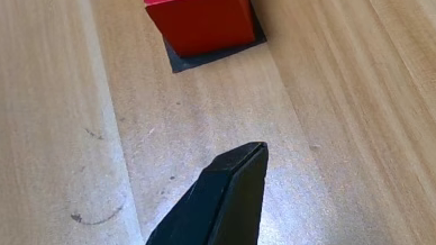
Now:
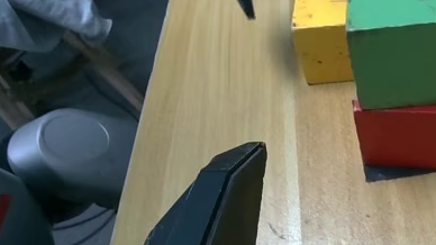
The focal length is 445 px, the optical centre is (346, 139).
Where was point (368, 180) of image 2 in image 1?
[174, 71]
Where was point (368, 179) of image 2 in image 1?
[174, 70]
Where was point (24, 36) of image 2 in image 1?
out of view
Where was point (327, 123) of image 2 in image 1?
[128, 23]
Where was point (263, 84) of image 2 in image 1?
out of view
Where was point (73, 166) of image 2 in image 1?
out of view
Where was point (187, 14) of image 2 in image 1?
out of view
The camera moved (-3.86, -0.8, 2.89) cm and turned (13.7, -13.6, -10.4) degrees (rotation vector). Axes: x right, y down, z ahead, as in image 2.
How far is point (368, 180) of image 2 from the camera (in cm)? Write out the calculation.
In image 1: (174, 71)
Lens distortion: small
With the camera's turn undone = (174, 71) rotated by (-13.7, 13.6, 10.4) degrees = (293, 160)
Disparity in x = 293 - 368 = -75 px
Pixels from centre = 293 - 346 = -53 px
Depth = (focal length * move right - pixels from centre * move ahead) / disparity = (445 * (-3.86) - (-53) * 2.89) / (-75) = (-1717.7 - (-153.17)) / (-75) = -1564.53 / (-75) = 20.9 cm
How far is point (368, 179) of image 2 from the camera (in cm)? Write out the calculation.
In image 1: (174, 70)
Lens distortion: small
With the camera's turn undone = (174, 70) rotated by (-13.7, 13.6, 10.4) degrees = (293, 159)
Disparity in x = 293 - 368 = -75 px
Pixels from centre = 293 - 346 = -53 px
Depth = (focal length * move right - pixels from centre * move ahead) / disparity = (445 * (-3.86) - (-53) * 2.89) / (-75) = (-1717.7 - (-153.17)) / (-75) = -1564.53 / (-75) = 20.9 cm
